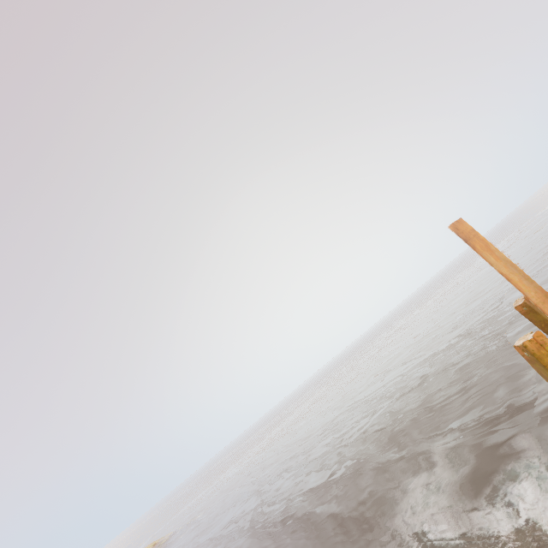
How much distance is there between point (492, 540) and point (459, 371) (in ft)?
43.5

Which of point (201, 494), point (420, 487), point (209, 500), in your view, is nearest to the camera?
point (420, 487)

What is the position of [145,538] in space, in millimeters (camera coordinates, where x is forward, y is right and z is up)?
(74625, -34864, -71943)

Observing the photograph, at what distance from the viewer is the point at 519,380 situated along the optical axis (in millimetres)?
11703

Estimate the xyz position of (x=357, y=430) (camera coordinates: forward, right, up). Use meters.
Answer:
(22.12, 6.74, -12.62)

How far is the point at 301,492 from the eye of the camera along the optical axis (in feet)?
61.5

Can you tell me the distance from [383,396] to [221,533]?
19.0 m

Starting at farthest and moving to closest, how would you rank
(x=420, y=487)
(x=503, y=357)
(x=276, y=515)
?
(x=276, y=515)
(x=503, y=357)
(x=420, y=487)

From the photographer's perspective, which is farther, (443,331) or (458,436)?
(443,331)

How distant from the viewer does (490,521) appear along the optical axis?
6875 millimetres

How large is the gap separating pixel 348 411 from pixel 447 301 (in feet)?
116

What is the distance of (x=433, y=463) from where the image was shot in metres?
10.9

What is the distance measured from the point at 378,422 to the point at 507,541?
50.3 feet

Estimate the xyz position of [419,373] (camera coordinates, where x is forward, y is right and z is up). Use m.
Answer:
(23.41, 12.47, -8.52)

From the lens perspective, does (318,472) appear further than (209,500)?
No

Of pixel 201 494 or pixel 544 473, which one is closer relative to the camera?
pixel 544 473

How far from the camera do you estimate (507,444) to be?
895 cm

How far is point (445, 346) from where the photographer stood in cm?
2520

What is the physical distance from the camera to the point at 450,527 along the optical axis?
7754mm

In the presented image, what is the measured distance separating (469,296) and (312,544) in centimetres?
3929

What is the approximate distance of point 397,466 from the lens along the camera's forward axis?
501 inches

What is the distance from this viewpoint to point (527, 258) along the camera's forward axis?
33.7 metres

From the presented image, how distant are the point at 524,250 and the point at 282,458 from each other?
45167mm
